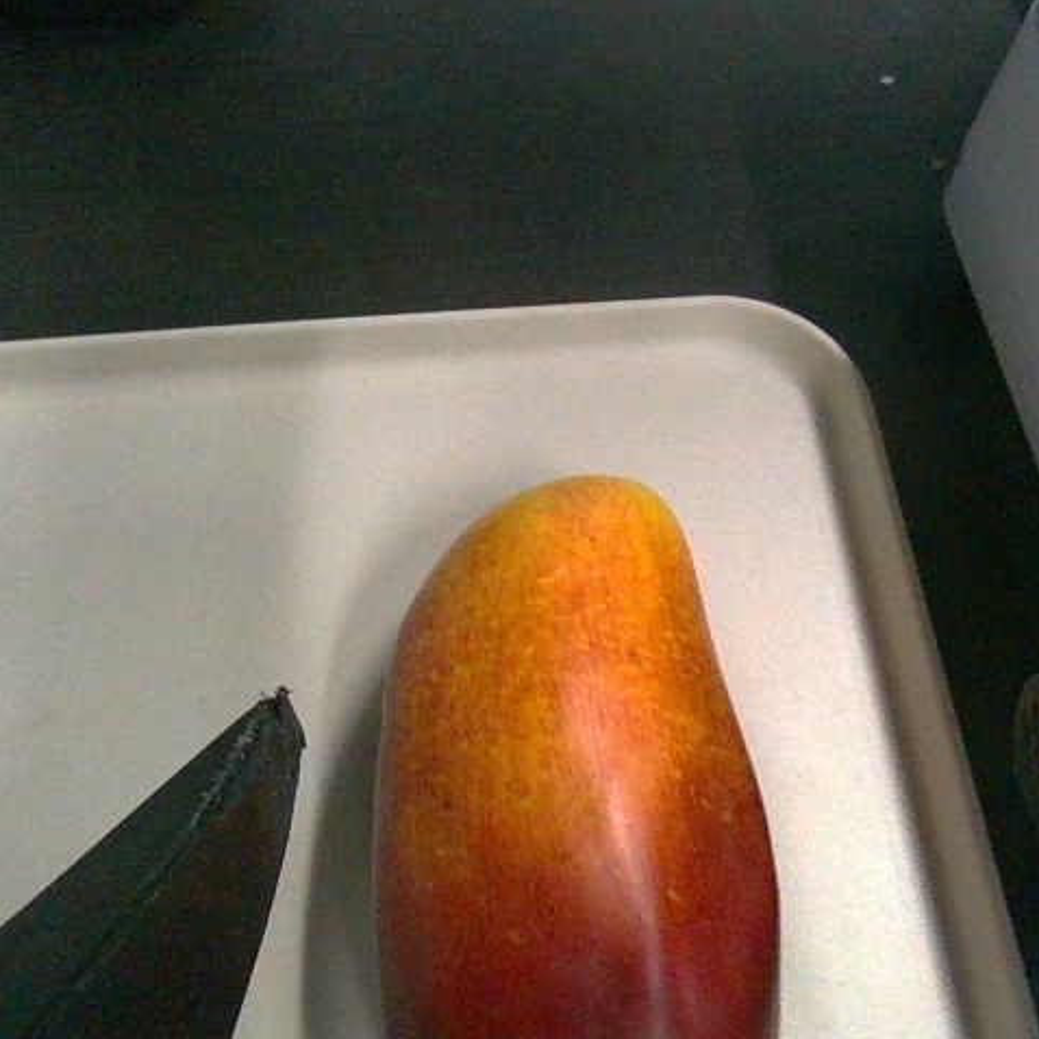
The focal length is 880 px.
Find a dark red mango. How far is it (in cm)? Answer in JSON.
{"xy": [577, 779], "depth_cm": 11.2}
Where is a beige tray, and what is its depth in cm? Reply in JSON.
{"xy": [77, 561], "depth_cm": 19.5}
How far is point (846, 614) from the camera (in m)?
0.183
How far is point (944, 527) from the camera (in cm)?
19.7
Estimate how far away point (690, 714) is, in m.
0.127
